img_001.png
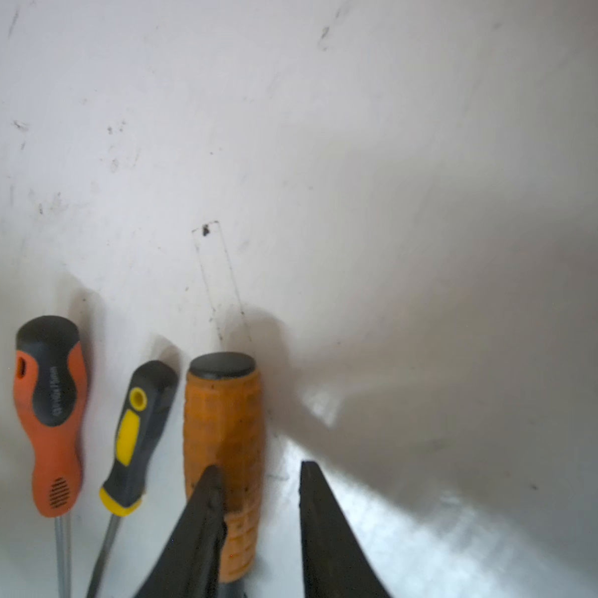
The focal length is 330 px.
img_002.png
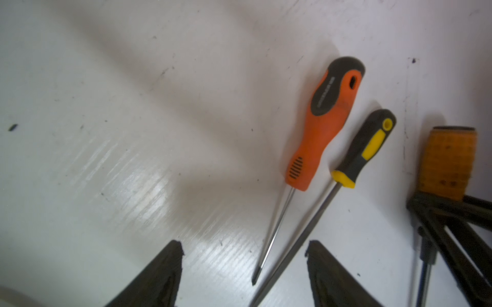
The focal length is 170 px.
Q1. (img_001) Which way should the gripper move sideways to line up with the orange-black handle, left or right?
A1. left

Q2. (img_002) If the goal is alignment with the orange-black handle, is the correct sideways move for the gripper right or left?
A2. right

